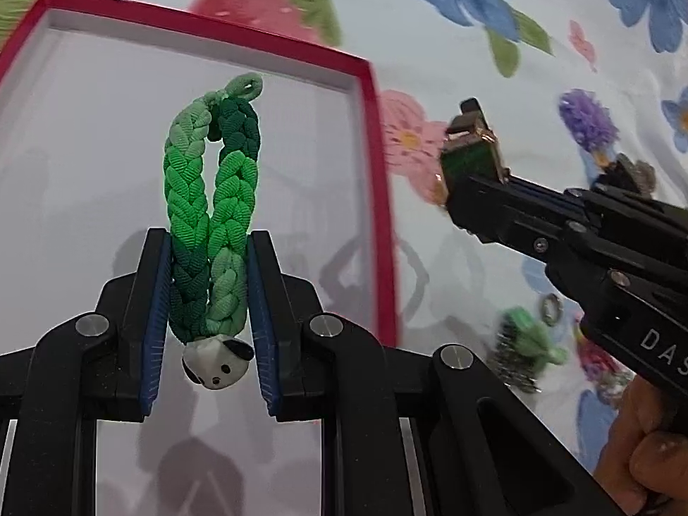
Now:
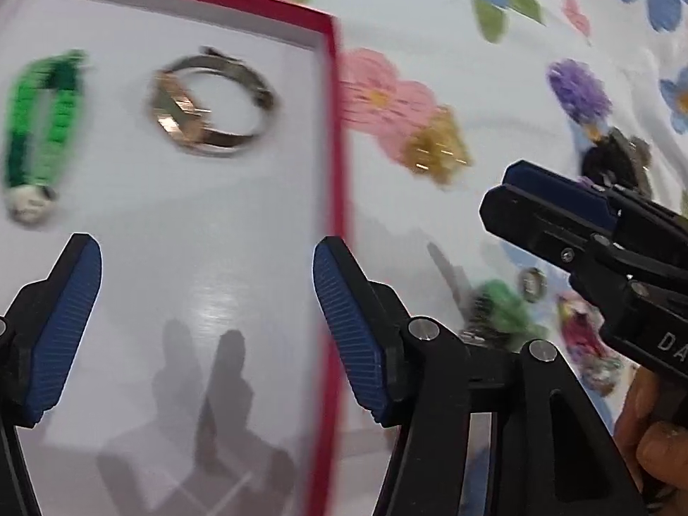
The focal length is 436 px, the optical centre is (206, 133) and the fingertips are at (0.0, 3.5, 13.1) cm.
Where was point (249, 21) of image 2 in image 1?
[285, 65]
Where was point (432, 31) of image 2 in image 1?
[453, 69]
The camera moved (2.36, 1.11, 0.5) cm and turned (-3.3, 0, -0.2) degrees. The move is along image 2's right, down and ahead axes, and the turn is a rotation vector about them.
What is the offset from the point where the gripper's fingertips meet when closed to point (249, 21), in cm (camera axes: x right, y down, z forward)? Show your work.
In image 1: (285, 65)
Lens distortion: small
With the camera's turn undone = (285, 65) rotated by (3.3, 0, 0.2) degrees = (286, 39)
Disparity in x = 286 - 249 = 37 px
Pixels from centre = 286 - 206 = 80 px
Depth = (focal length * move right - pixels from centre * move ahead) / disparity = (436 * 2.36 - 80 * 0.5) / 37 = (1028.96 - 40) / 37 = 988.96 / 37 = 26.7 cm
Right of the camera ≈ 2.7 cm
Down from the camera ≈ -7.1 cm
Offset = (right, down, depth) - fingertips = (2.7, -7.1, 26.7) - (0.0, 3.5, 13.1) = (2.7, -10.6, 13.6) cm
Would the fingertips close on that exact spot? no
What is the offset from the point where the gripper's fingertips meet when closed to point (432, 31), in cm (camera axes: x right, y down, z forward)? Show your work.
In image 1: (453, 69)
Lens distortion: too large to triangulate
Depth ≈ 29.8 cm
Right of the camera ≈ 17.5 cm
Down from the camera ≈ -7.9 cm
Offset = (right, down, depth) - fingertips = (17.5, -7.9, 29.8) - (0.0, 3.5, 13.1) = (17.5, -11.4, 16.7) cm
Would the fingertips close on that exact spot? no
